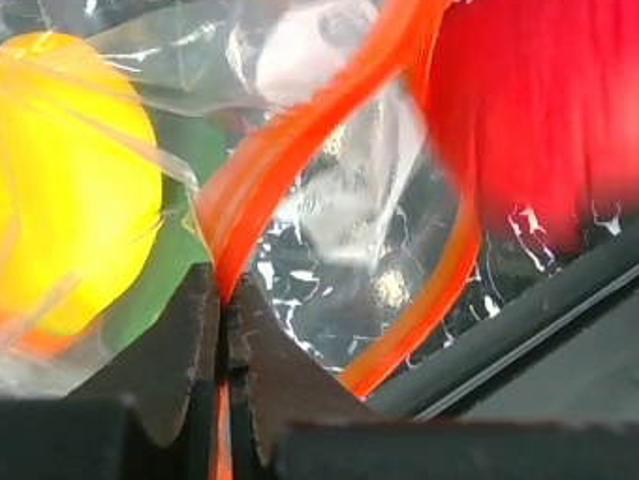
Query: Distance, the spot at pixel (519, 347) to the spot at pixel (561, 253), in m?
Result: 0.061 metres.
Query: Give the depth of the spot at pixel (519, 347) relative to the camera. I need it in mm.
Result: 454 millimetres.
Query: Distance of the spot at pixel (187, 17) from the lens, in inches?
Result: 8.1 inches.
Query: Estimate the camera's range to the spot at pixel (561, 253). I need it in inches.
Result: 17.9 inches.
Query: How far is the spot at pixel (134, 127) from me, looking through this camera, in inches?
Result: 8.2 inches.
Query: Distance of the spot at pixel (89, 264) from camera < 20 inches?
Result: Yes.
